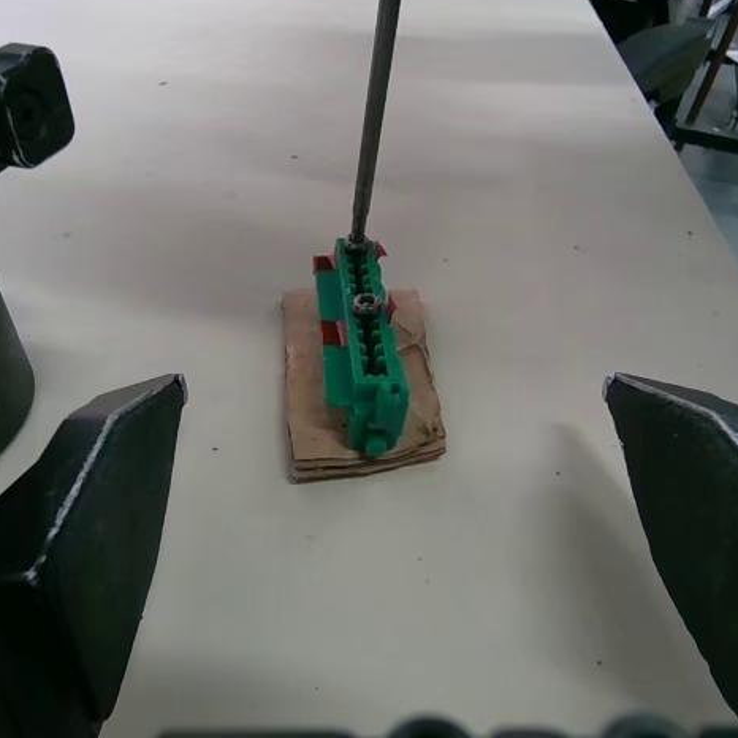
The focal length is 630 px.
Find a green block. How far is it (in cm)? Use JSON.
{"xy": [365, 372], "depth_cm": 10.3}
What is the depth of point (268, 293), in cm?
14.3
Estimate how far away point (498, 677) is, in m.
0.083
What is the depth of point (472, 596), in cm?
9.2
